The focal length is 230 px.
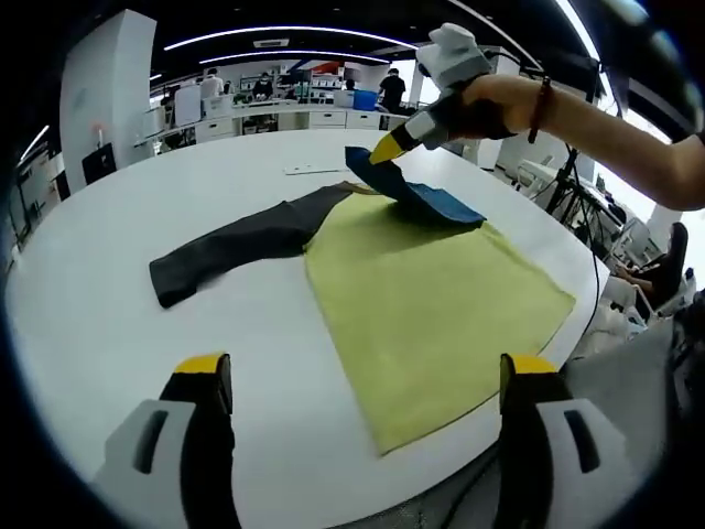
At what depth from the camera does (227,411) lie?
0.065 meters

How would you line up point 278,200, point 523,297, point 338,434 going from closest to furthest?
point 338,434
point 523,297
point 278,200

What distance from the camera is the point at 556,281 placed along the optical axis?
30.7 centimetres

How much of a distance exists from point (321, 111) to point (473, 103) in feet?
7.646

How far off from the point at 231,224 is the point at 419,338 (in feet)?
1.005

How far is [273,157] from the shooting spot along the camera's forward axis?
58.7 centimetres

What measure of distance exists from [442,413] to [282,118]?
509.7cm

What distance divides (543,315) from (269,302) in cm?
34.9

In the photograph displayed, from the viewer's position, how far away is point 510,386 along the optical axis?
0.070 m

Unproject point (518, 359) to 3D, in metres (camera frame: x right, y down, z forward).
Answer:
(0.072, 0.047, 0.083)

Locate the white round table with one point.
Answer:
[99, 320]

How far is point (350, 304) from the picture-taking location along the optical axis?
23.4cm

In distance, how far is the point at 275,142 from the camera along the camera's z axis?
0.723m

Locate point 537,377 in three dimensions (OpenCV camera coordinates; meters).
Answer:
(0.072, 0.049, 0.066)

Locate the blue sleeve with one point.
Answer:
(424, 201)

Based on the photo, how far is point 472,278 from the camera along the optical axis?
0.287 m

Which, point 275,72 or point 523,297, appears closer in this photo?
point 523,297

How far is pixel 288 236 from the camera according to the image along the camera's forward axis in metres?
0.286
